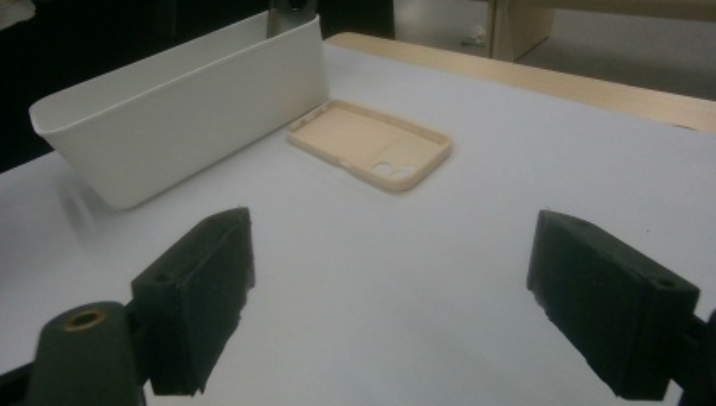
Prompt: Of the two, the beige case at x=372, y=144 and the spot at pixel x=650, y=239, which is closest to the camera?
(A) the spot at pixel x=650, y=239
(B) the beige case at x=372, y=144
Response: (A)

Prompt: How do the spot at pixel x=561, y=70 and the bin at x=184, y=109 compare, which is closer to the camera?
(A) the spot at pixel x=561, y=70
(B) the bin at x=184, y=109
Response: (B)

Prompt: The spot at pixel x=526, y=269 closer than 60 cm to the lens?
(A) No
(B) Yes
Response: (B)

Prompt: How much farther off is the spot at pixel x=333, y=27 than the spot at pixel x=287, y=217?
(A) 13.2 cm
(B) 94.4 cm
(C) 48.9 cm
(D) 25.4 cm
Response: (B)

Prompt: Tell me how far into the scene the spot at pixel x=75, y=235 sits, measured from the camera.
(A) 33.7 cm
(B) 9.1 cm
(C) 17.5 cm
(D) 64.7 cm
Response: (A)

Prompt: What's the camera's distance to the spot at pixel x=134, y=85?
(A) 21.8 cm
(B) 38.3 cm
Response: (B)

